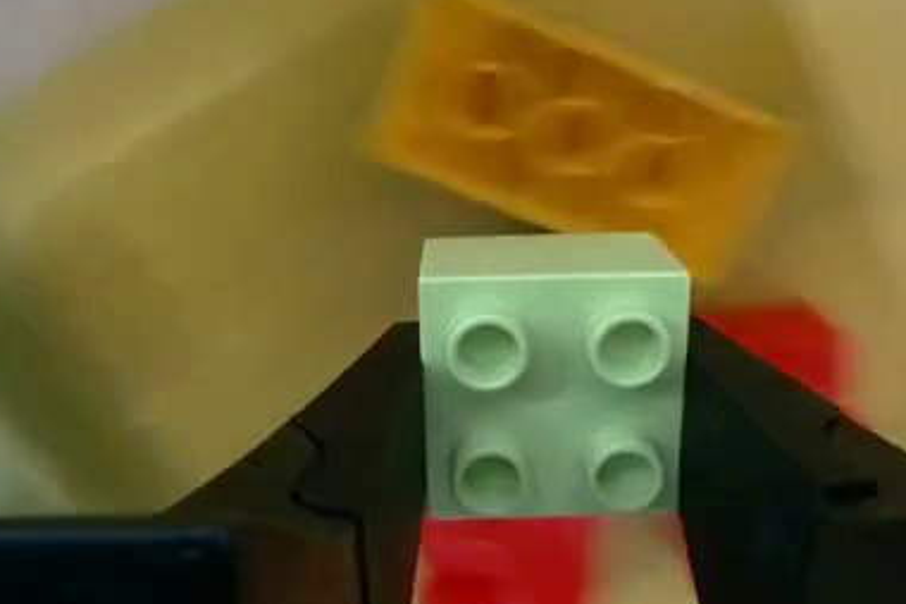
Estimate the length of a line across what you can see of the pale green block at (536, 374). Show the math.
Actual span: about 3.0 cm
Opposite edges: (426, 377), (683, 372)
Span in the image = sqrt((683 - 426)^2 + (377 - 372)^2) = 257 px
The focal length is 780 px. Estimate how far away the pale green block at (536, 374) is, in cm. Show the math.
Depth = focal length * actual span / span in the image = 780 * 3.0 / 257 = 9.1 cm
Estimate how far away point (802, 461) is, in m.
0.066
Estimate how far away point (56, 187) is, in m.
0.165
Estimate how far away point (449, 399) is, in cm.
9.0
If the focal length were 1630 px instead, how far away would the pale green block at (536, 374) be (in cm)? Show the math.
Depth = focal length * actual span / span in the image = 1630 * 3.0 / 257 = 19.0 cm
